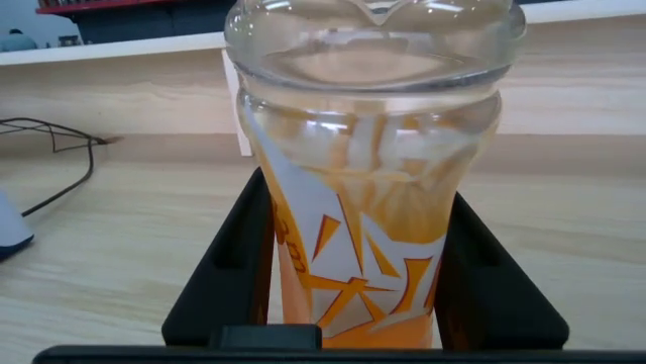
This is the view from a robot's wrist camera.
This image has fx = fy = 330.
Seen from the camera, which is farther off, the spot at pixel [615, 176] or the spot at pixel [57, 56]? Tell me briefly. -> Probably the spot at pixel [57, 56].
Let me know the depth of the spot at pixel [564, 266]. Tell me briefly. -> It's 9.9 inches away.
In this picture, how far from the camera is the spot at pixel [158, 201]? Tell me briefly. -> Close to 15.7 inches.
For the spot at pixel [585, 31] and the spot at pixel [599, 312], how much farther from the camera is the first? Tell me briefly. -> The spot at pixel [585, 31] sits 7.0 inches further back.
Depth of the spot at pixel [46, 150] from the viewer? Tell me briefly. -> It's roughly 24.9 inches from the lens.
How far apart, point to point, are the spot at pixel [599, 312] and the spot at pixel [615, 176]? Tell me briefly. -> About 8.7 inches, straight-line.
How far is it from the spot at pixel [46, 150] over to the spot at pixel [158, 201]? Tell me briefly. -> Best guess: 16.2 inches.
